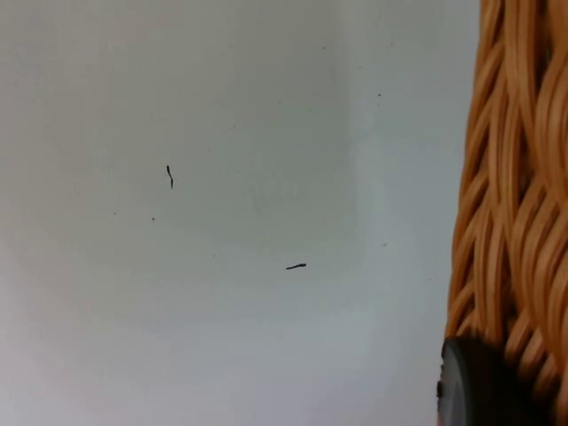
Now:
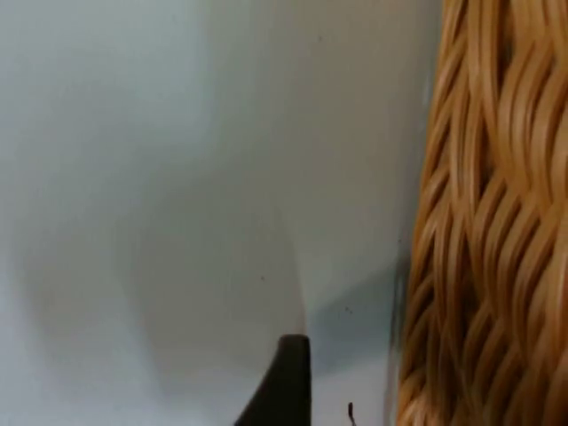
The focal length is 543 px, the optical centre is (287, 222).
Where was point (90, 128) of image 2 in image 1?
[53, 34]
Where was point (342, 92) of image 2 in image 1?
[145, 30]
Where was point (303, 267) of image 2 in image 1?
[137, 97]
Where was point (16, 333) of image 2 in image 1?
[28, 101]
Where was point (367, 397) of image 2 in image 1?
[175, 165]
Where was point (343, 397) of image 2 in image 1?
[163, 162]
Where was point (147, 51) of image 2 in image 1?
[72, 11]
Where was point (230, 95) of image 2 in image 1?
[101, 27]
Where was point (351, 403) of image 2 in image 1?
[167, 166]
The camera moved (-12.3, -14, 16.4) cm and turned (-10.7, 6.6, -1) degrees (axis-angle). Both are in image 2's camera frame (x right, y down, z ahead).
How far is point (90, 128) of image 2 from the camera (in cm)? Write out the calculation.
In image 1: (53, 34)
Lens distortion: small
Corrected for the turn = (53, 34) rotated by (10.7, -6.6, 1) degrees = (-47, -111)
Disparity in y = -111 - 128 = -239 px
Pixels from centre = -111 - 222 = -333 px
Depth = (focal length × move down - pixels from centre × move ahead) / disparity = (543 × (-14) - (-333) × 16.4) / (-239) = (-7602 - (-5461.2)) / (-239) = -2140.8 / (-239) = 9.0 cm
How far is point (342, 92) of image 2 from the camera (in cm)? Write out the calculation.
In image 1: (145, 30)
Lens distortion: small
Corrected for the turn = (145, 30) rotated by (10.7, -6.6, 1) degrees = (63, -108)
Disparity in x = 63 - 342 = -279 px
Pixels from centre = 63 - 287 = -224 px
Depth = (focal length × move right - pixels from centre × move ahead) / disparity = (543 × (-12.3) - (-224) × 16.4) / (-279) = (-6678.9 - (-3673.6)) / (-279) = -3005.3 / (-279) = 10.8 cm
